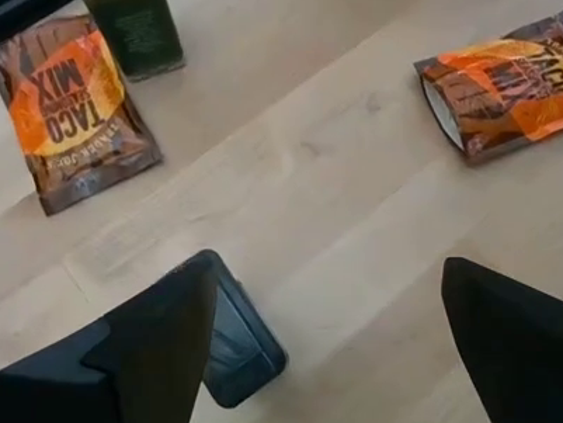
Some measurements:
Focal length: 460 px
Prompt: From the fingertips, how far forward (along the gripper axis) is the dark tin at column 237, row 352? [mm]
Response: About 46 mm

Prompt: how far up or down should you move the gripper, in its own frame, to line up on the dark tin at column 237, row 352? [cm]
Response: Down: 6 cm

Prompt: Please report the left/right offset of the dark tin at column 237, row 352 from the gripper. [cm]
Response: Left: 3 cm

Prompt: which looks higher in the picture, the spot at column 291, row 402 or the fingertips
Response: The fingertips

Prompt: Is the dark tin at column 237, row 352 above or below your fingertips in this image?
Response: Below

